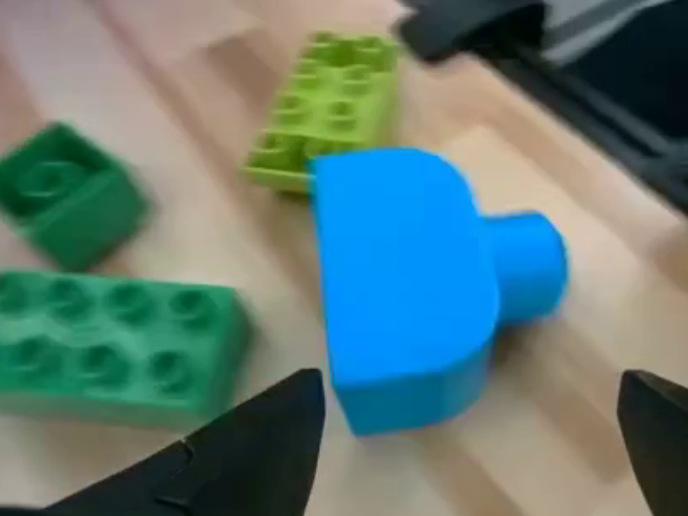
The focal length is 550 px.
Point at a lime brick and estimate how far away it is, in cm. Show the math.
Location: (322, 104)
Opposite edges: (281, 89), (391, 141)
Apparent span = sqrt((391 - 281)^2 + (141 - 89)^2) = 122 px
Actual span: about 3.7 cm
Distance from the camera = focal length * actual span / apparent span = 550 * 3.7 / 122 = 16.7 cm
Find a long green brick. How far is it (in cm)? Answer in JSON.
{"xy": [97, 345], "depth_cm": 12.2}
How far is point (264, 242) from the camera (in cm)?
16.5
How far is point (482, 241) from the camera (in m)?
0.12
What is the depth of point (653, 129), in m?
0.19
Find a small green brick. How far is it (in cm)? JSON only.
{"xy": [58, 193], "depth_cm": 14.8}
